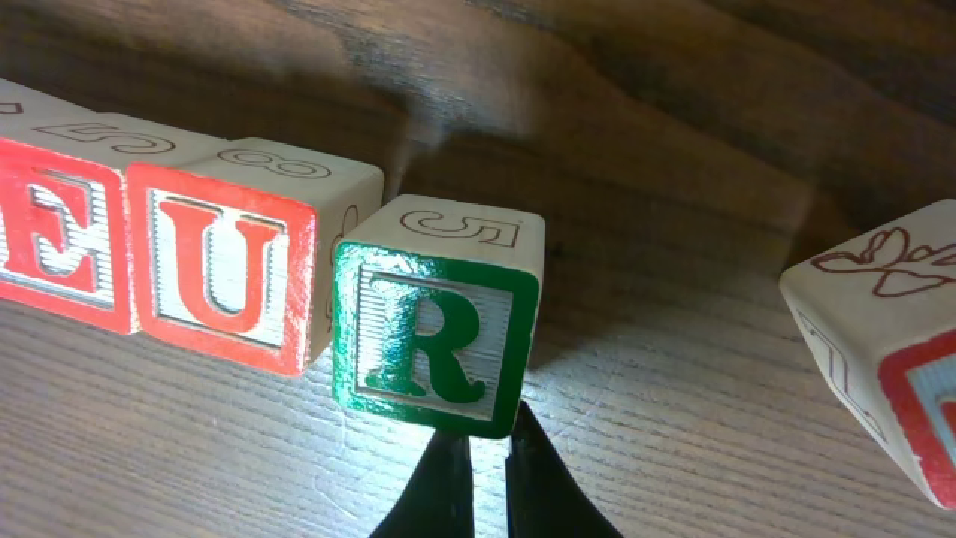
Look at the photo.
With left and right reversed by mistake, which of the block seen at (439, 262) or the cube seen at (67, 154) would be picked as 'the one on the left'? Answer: the block
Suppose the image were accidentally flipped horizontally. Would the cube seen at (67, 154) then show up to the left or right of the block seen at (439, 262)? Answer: right
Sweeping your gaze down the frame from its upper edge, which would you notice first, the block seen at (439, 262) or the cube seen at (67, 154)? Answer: the cube
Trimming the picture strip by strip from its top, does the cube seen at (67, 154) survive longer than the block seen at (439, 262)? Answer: no
